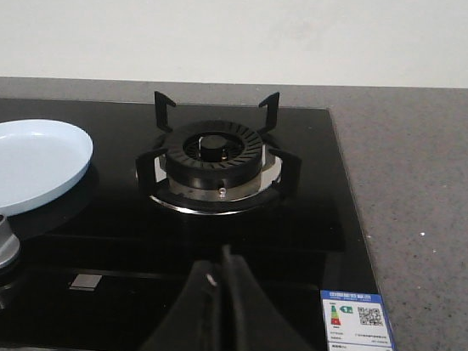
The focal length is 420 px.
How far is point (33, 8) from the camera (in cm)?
67.9
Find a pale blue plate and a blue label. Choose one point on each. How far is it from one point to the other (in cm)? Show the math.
Pale blue plate: at (10, 167), depth ≈ 48.3 cm
Blue label: at (357, 319), depth ≈ 31.1 cm
Gap in the image plane ≈ 35.8 cm
Depth gap = 48.3 - 31.1 = 17.2 cm
Straight-line distance = √(gap in the image plane² + depth gap²) = √(35.8² + 17.2²) = 39.7 cm
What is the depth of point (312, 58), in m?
0.69
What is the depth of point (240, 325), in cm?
8.0
